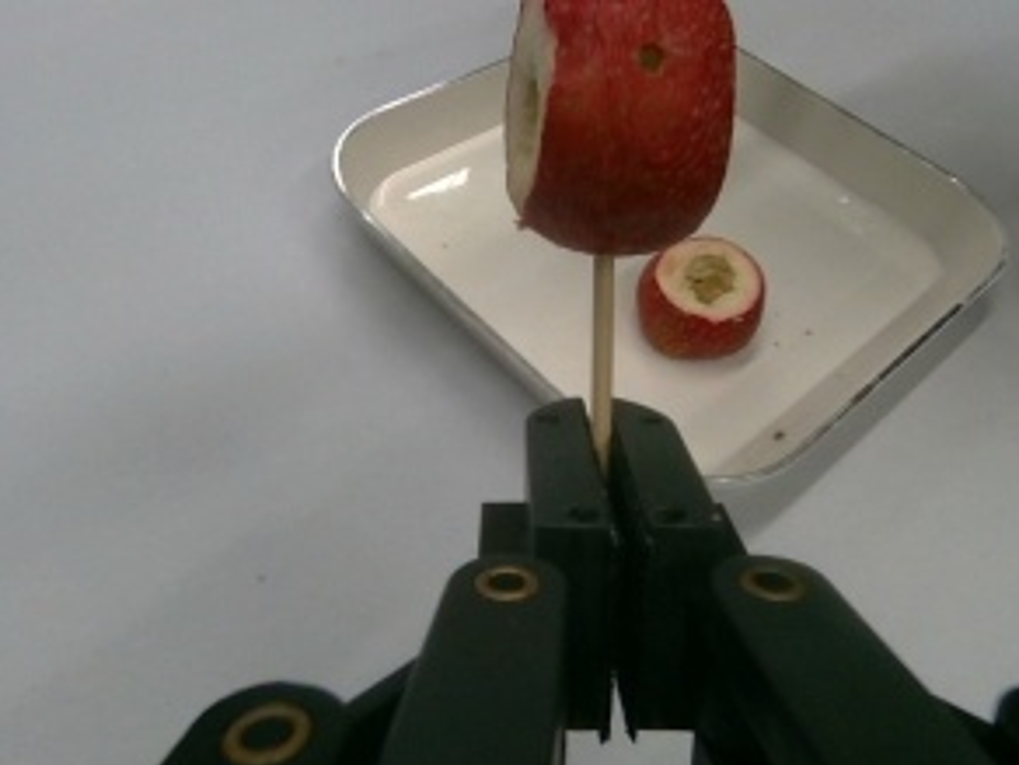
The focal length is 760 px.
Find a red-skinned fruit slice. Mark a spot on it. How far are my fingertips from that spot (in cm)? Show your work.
Where the fingertips would meet: pixel (578, 470), depth ≈ 11.4 cm
Red-skinned fruit slice: pixel (699, 288), depth ≈ 18.8 cm
Forward = object depth − fingertip depth = 18.8 − 11.4 = 7.4 cm
Right of the fingertips ≈ 3.7 cm
Down from the fingertips ≈ -4.0 cm
Total distance = √(forward² + right² + down²) = √(7.4² + 3.7² + (-4.0)²) = 9.2 cm
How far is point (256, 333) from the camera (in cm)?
19.1
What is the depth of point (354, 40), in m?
0.271
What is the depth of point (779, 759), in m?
0.057
